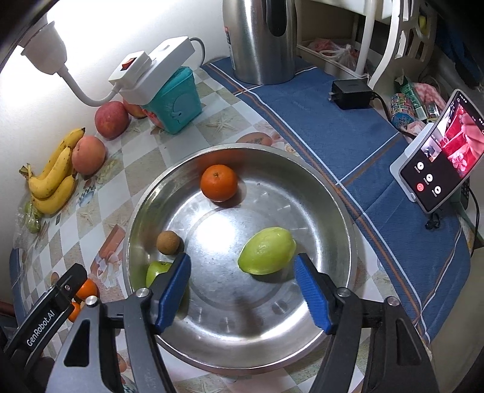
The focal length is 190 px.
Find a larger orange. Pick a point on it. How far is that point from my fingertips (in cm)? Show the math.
Where the fingertips would meet: pixel (242, 259), depth ≈ 12.9 cm
Larger orange: pixel (219, 179), depth ≈ 18.4 cm
Ahead = object depth - fingertip depth = 18.4 - 12.9 = 5.5 cm
Right of the fingertips ≈ -2.3 cm
Down from the fingertips ≈ -6.5 cm
Distance = √(ahead² + right² + down²) = √(5.5² + (-2.3)² + (-6.5)²) = 8.8 cm
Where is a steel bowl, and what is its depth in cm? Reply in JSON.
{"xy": [237, 322], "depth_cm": 16.3}
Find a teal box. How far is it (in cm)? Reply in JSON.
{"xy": [175, 105], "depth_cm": 22.0}
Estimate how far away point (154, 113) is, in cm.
21.8
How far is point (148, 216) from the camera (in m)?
0.194
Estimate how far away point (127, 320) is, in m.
0.051
